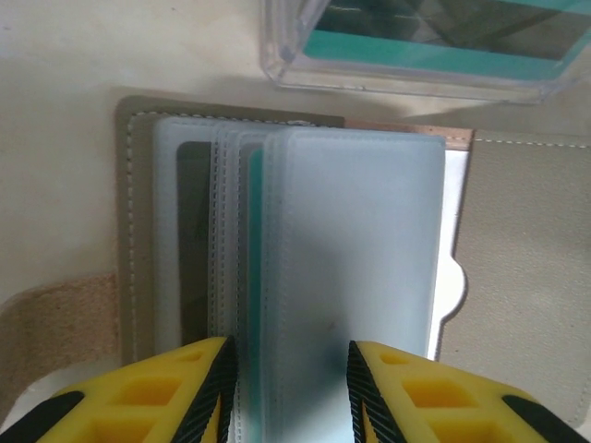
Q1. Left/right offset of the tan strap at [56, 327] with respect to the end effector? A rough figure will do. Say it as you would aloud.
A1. left six centimetres

